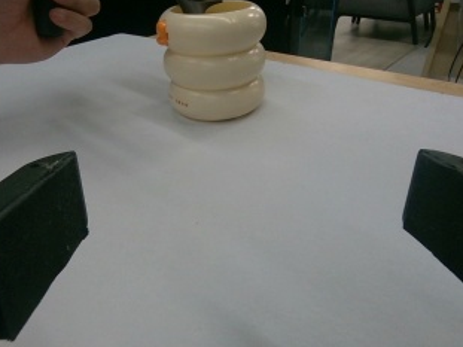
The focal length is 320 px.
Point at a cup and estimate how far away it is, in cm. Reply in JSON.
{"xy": [213, 60], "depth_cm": 28.8}
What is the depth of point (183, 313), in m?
0.16
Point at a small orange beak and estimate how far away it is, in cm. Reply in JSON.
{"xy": [161, 26], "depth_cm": 29.0}
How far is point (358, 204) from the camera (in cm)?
21.5
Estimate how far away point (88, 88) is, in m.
0.43
